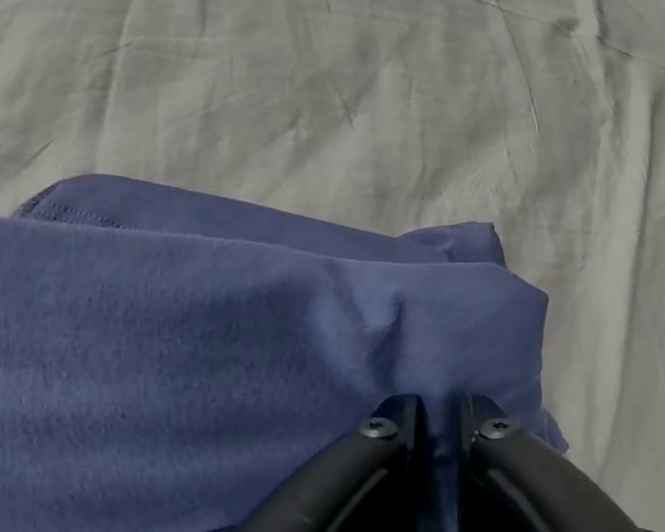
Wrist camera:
In this image, the depth of the point at <266, 1> is roughly 16.5 centimetres.
The point at <291, 166> sits 15.1 centimetres from the camera.
The point at <595, 244> sits 19.4 centimetres from the camera.
Straight-line distance, the point at <637, 380> to the point at <663, 281>: 7.0 centimetres.
For the point at <663, 281> versus the point at <586, 337>, the deeper object is the point at <663, 281>.
Measured in 3D, the distance from the point at <266, 1> to the point at <291, 166> is 8.0 centimetres.
The point at <504, 41> is at a depth of 21.3 centimetres.
A string stretched from the point at <504, 41> to the point at <595, 244> would measure 12.7 centimetres.
